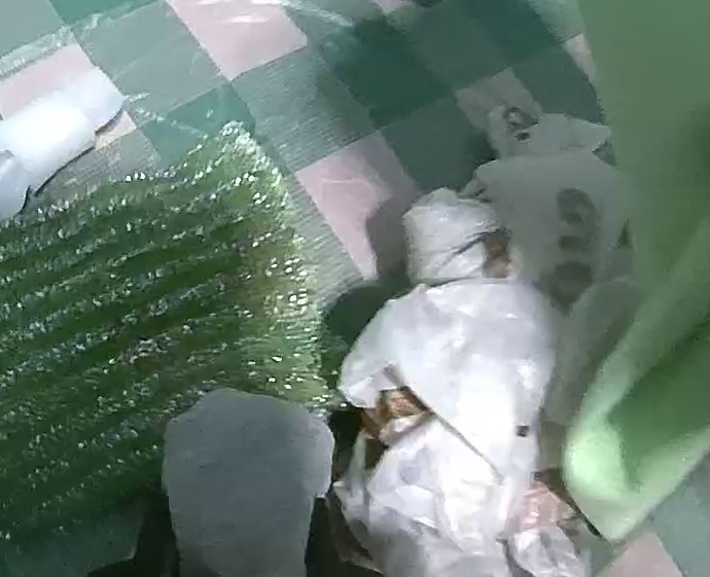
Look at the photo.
- Which is further into the scene, point (511,245) or point (305,544)?
- point (511,245)
- How far into the scene is point (86,482), counting from the camera?
- 12.6 centimeters
- Which is farther from the spot the photo was taken from, point (544,195) or point (153,531)?
- point (544,195)
- What is the Euclidean distance between point (58,327) and point (511,245)?
- 10.4 centimeters
- Can you tell how far point (56,341) is from the camera?
- 12.8 centimeters
- Let me check the distance from point (153,531) to point (544,195).
- 11.2 centimeters
- Report the depth value at point (58,327).
- 12.9 centimeters
- I want to know how far point (305,544) is from point (86,482).
- 5.8 centimeters
